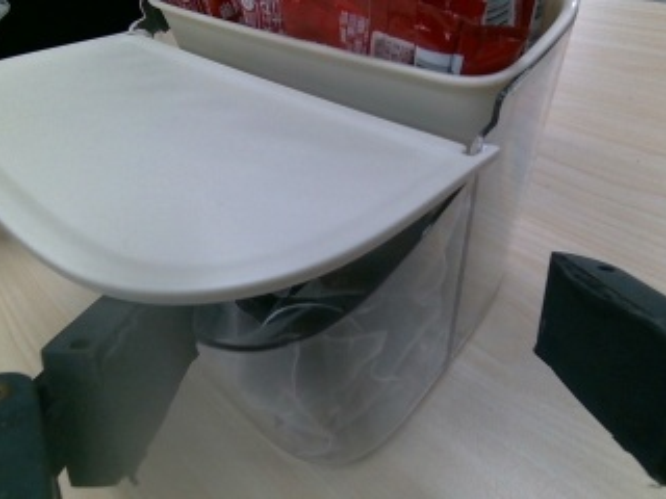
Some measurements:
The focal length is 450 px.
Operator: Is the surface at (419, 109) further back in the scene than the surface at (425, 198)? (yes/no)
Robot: Yes
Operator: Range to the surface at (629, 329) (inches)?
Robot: 2.9in
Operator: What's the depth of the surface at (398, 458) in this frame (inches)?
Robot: 7.2in
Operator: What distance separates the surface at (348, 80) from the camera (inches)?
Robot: 4.9in
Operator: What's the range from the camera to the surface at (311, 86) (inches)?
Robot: 5.3in
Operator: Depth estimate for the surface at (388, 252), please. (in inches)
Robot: 4.4in
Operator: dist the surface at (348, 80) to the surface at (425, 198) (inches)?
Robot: 2.2in
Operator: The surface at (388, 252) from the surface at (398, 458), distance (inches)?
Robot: 4.4in
